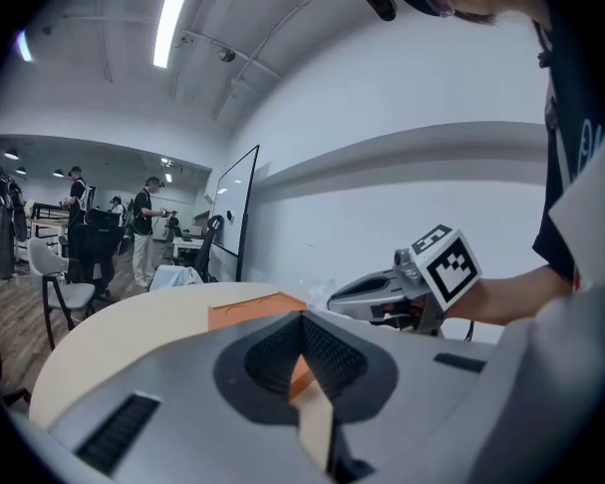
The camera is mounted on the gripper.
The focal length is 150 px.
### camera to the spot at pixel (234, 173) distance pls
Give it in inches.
From where the picture was taken, the spot at pixel (234, 173) is about 55.4 inches away.

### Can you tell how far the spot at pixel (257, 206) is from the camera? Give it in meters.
From the lens, the spot at pixel (257, 206) is about 1.568 meters away.

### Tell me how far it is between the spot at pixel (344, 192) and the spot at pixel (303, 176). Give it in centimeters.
Measured point to point, the spot at pixel (344, 192) and the spot at pixel (303, 176) are 40.4 centimeters apart.

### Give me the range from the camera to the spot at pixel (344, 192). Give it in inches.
The camera is separated from the spot at pixel (344, 192) by 32.5 inches.

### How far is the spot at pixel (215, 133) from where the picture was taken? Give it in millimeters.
The spot at pixel (215, 133) is at a depth of 2354 millimeters.

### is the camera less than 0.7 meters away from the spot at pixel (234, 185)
no

